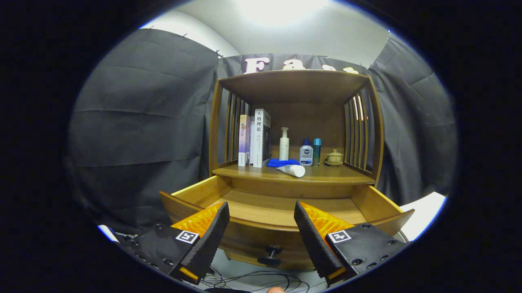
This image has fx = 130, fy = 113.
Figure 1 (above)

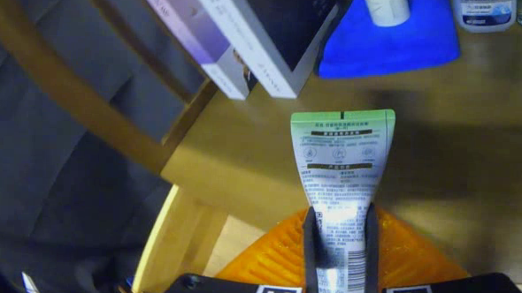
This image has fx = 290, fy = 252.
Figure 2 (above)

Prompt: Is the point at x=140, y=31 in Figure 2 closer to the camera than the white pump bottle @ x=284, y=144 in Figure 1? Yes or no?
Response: Yes

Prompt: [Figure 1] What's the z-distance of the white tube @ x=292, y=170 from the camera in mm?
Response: 379

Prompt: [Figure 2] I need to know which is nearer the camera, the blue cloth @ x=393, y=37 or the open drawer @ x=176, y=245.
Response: blue cloth

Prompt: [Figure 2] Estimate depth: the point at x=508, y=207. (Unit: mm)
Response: 128

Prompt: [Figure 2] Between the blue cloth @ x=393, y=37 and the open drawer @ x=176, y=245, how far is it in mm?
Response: 358

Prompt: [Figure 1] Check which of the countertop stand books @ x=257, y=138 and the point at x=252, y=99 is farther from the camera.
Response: point at x=252, y=99

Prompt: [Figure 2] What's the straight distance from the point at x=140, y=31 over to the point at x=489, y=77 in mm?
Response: 347

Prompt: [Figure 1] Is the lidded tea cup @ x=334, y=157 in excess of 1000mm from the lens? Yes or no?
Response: No

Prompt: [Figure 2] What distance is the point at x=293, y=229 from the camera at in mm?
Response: 125

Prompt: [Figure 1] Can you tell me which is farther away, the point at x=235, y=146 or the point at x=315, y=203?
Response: point at x=235, y=146

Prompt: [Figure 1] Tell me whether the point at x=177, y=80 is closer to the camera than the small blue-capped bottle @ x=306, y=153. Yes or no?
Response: No

